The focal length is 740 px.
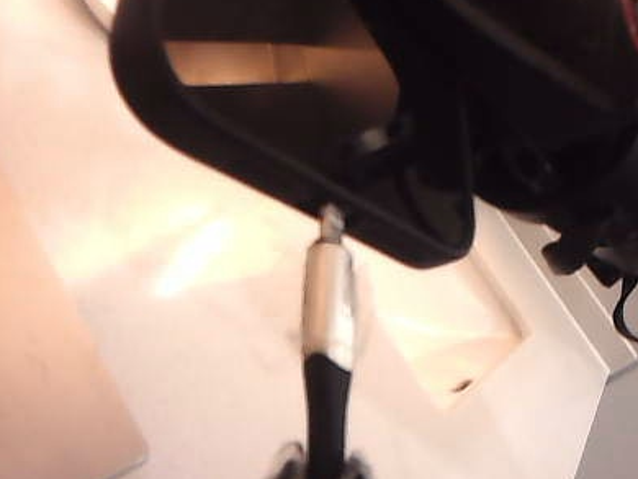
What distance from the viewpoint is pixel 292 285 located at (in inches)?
20.22

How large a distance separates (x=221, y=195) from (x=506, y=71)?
1.187 ft

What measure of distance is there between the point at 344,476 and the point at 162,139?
0.169ft

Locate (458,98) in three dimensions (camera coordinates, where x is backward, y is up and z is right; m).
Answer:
(-0.171, 0.033, 0.033)

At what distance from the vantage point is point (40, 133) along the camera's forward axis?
39.5 cm

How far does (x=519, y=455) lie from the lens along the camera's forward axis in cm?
66.2

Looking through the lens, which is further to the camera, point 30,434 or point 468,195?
point 30,434

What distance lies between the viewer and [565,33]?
7.12 inches

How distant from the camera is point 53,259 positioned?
35.0 centimetres

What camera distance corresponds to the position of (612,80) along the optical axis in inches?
6.77

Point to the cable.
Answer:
(329, 367)

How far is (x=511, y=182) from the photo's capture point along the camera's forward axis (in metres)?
0.209

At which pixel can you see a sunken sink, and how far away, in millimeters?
(450,342), 695 millimeters

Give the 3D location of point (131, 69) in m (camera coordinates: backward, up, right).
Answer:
(-0.101, 0.023, -0.025)

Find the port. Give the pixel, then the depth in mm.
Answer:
[336, 216], 123 mm

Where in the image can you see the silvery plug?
(332, 293)

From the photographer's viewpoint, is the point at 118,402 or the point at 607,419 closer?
the point at 118,402

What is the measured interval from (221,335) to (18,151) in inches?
5.44

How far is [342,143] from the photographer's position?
12.9 cm

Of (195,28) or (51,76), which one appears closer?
(195,28)

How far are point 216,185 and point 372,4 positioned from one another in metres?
0.369
